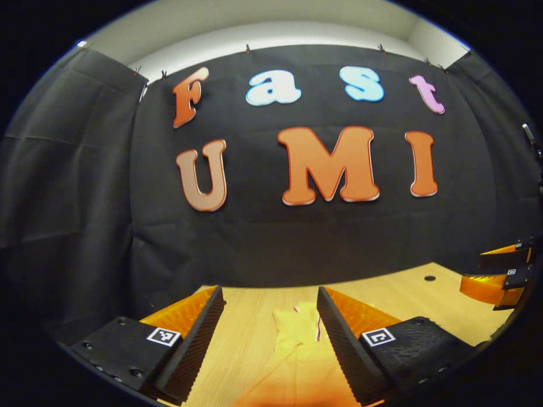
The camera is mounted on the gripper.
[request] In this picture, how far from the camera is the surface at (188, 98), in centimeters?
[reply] About 79.5 cm from the camera.
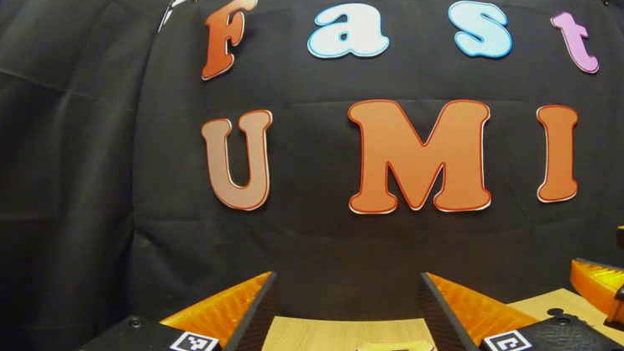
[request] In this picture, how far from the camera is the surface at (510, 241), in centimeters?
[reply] About 58.4 cm from the camera.
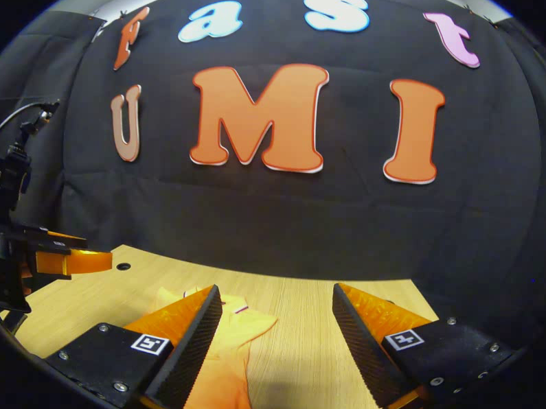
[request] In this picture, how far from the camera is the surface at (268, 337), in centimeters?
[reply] About 41.2 cm from the camera.
